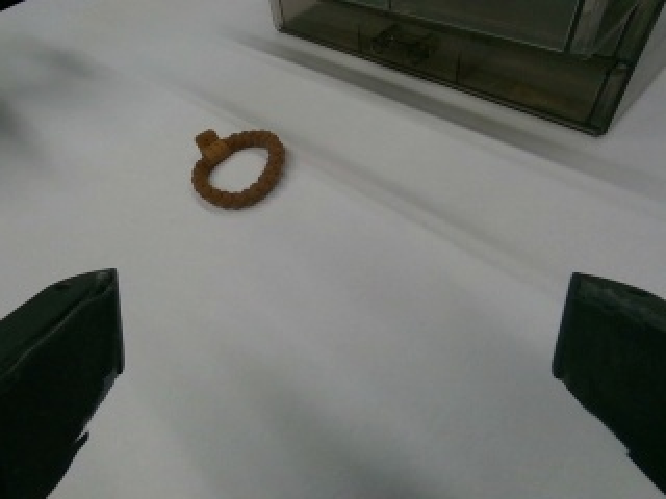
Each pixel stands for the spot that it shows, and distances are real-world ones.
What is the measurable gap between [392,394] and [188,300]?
0.311 feet

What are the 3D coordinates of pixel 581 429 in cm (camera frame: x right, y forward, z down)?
(7.6, 14.7, 5.6)

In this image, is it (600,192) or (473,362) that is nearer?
(473,362)

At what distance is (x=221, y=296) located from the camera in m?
0.193

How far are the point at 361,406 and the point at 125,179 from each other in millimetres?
185

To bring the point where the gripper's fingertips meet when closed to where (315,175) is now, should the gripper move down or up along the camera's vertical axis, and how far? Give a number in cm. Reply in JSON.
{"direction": "up", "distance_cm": 4.5}

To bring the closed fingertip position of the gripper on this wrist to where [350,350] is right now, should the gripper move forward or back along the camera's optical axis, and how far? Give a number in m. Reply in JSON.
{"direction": "forward", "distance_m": 0.059}

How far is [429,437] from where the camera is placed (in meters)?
0.150

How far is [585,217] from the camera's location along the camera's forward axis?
198mm

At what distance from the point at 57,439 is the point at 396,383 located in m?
0.121

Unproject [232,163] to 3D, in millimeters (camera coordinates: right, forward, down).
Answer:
(-57, 248, -48)

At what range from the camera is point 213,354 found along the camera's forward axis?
0.578 feet

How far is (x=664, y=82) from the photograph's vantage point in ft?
0.806

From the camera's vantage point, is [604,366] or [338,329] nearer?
[604,366]

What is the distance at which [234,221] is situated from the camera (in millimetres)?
220

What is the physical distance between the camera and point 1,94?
1.107 ft

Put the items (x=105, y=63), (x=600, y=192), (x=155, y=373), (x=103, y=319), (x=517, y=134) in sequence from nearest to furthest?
(x=103, y=319) < (x=155, y=373) < (x=600, y=192) < (x=517, y=134) < (x=105, y=63)

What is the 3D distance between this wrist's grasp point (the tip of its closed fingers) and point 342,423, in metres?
0.068

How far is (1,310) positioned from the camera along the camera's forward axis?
0.661 feet

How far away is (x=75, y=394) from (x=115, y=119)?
277 millimetres

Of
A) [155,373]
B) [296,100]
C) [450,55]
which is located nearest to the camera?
[155,373]

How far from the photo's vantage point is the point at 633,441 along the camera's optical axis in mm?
78

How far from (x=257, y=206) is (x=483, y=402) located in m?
0.133

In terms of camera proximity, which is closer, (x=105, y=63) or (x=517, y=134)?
(x=517, y=134)

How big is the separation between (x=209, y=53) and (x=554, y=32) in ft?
0.840

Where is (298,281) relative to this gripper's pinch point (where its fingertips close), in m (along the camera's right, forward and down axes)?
(-0.013, 0.081, 0.007)

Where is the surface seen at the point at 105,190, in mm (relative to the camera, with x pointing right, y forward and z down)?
(-131, 248, -34)
